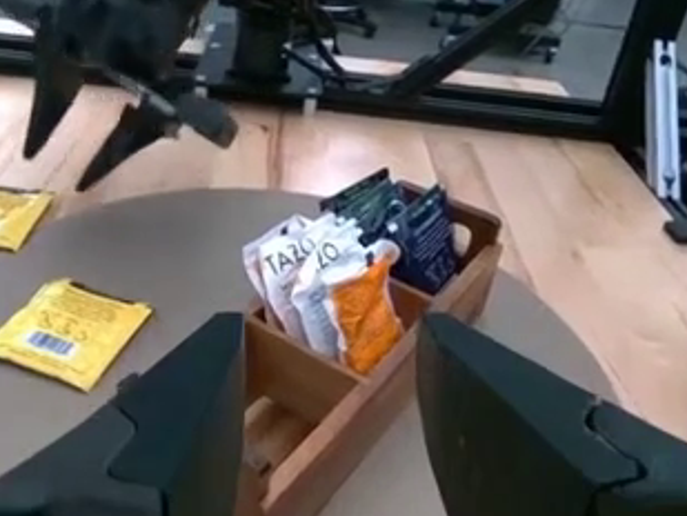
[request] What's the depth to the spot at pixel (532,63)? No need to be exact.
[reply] 360 centimetres
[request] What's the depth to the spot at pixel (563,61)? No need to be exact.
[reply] 357 centimetres
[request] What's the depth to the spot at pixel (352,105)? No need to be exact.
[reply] 72 centimetres
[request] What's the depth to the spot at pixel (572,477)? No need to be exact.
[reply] 7 centimetres
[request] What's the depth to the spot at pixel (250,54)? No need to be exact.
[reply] 69 centimetres
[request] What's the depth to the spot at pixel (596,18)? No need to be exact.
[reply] 386 centimetres
